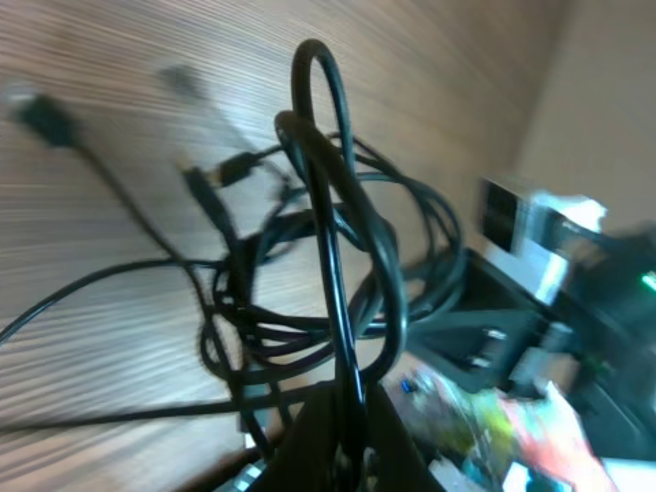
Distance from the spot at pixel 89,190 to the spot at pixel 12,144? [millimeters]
44mm
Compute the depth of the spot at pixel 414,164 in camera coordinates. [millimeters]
553mm
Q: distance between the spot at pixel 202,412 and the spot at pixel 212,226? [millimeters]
184mm
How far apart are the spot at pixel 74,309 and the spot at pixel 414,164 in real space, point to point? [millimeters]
407mm
